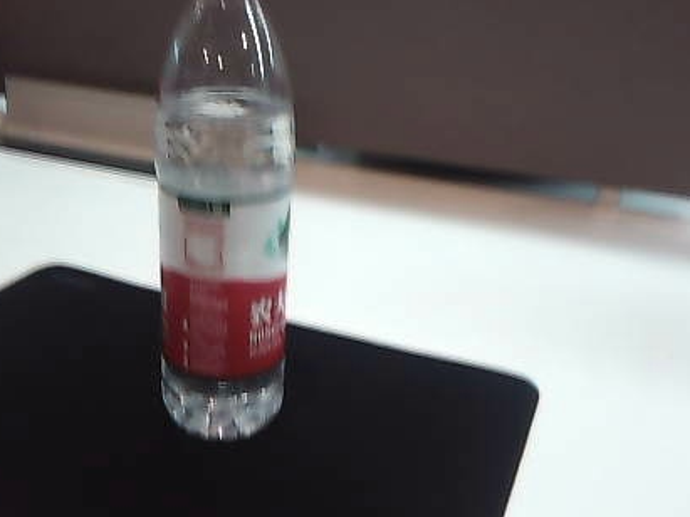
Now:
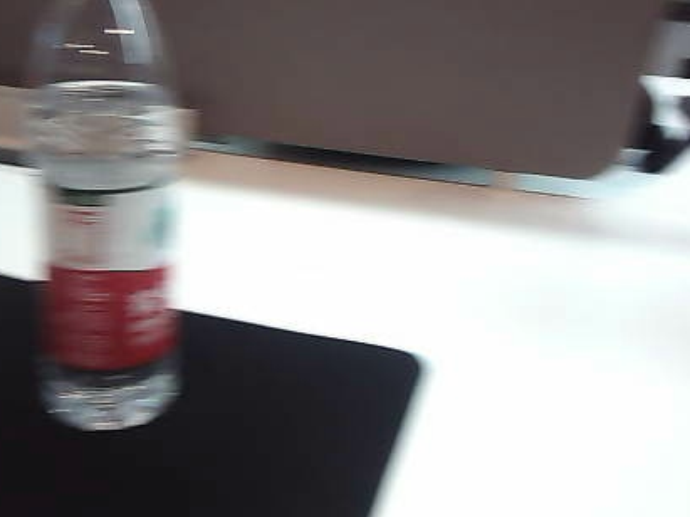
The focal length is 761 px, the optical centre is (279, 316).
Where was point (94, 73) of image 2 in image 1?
[218, 83]
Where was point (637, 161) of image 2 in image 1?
out of view
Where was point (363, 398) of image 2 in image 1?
[469, 419]
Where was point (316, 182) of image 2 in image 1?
[411, 193]
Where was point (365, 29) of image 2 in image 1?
[469, 39]
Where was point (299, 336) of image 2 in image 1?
[400, 351]
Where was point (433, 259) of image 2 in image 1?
[537, 277]
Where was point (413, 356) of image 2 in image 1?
[520, 378]
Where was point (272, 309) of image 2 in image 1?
[371, 322]
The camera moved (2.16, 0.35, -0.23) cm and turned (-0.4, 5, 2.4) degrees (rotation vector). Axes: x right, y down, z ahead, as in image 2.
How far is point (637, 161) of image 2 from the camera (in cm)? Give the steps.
Match in image 1: out of view, so can't triangulate
Depth by eye ≈ 83.3 cm
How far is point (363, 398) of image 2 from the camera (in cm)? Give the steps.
Match in image 1: (469, 419)
Lens distortion: small
With the camera's turn undone = (469, 419) rotated by (0.4, -5, -2.4) degrees = (404, 405)
Parallax in x = 404 - 363 = 41 px
Pixels from centre = 404 - 279 = 125 px
Depth = (focal length · move right - pixels from centre · move ahead) / parallax = (761 · 2.16 - 125 · (-0.23)) / 41 = (1643.76 - (-28.75)) / 41 = 1672.51 / 41 = 40.8 cm
